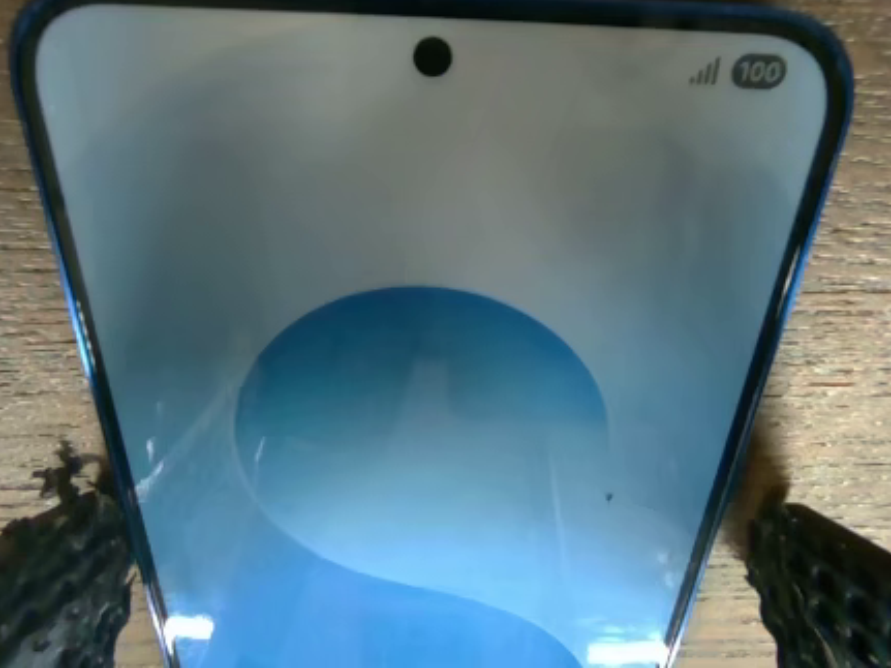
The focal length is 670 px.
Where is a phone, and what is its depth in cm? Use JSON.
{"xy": [437, 209], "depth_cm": 6.5}
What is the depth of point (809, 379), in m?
0.09
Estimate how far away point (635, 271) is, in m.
0.07
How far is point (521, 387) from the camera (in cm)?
7.6
